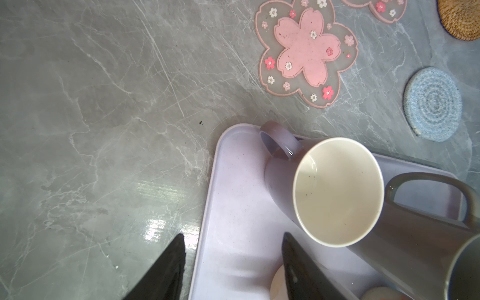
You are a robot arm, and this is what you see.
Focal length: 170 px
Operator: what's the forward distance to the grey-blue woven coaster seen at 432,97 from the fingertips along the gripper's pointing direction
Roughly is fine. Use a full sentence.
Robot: In the gripper's forward direction, the gap from the tips to the grey-blue woven coaster seen at 432,97 measures 20cm.
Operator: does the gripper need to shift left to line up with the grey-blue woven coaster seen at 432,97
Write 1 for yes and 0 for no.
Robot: 0
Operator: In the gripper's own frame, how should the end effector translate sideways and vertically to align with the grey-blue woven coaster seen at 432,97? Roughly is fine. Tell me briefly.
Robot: Go 31cm right and 4cm up.
